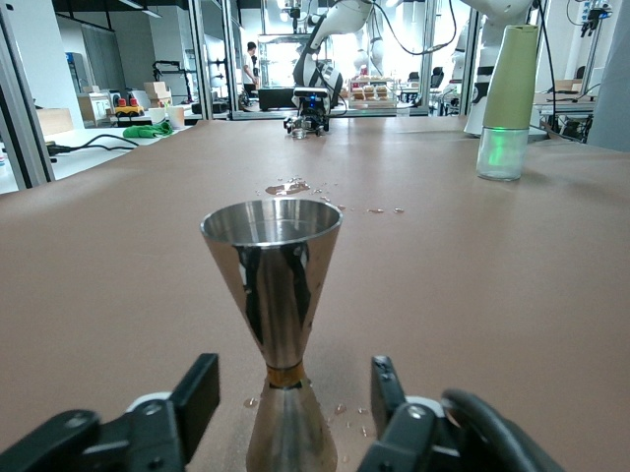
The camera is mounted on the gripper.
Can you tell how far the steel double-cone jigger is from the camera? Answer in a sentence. The steel double-cone jigger has a depth from the camera of 10.6 centimeters.
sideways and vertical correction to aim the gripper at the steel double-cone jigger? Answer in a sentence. The alignment correction needed for the steel double-cone jigger in the gripper frame is 0.3 centimeters to the left and 6.5 centimeters up.
